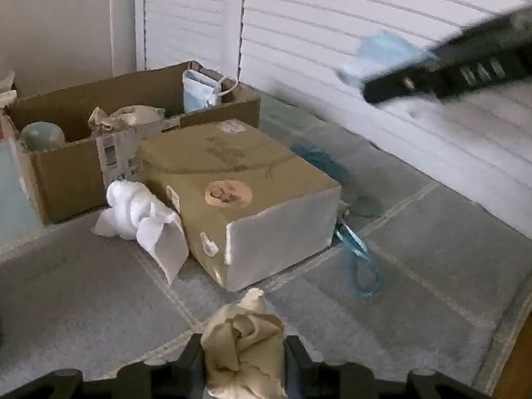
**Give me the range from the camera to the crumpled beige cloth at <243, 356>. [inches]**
about 5.3 inches

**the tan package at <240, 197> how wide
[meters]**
about 0.098 meters

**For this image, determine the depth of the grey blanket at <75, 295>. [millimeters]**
about 261 millimeters

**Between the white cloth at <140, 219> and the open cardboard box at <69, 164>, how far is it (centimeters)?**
about 7.9 centimeters

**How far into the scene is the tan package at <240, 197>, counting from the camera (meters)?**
about 0.249 meters

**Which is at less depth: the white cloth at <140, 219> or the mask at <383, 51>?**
the mask

